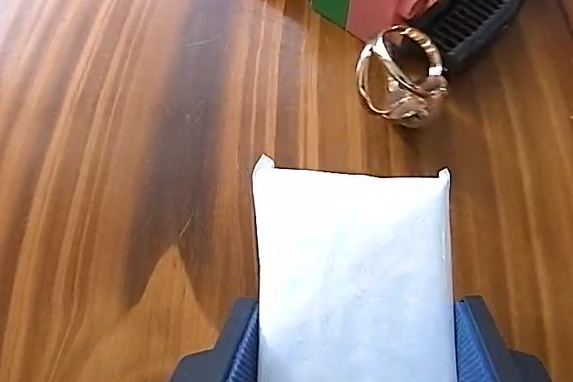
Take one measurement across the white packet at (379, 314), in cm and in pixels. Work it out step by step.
Real size ≈ 4.5 cm
Opposite edges: (258, 310), (453, 317)
Size in the image = √((453 − 258)² + (317 − 310)²) = 195 px
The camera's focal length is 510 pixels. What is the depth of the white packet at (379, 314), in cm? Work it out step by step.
Depth = focal length × real size ÷ size in the image = 510 × 4.5 ÷ 195 = 11.8 cm
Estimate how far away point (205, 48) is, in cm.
18.9
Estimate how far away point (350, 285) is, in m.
0.117
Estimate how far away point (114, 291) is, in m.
0.144
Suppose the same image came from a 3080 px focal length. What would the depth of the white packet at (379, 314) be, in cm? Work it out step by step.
Depth = focal length × real size ÷ size in the image = 3080 × 4.5 ÷ 195 = 71.1 cm
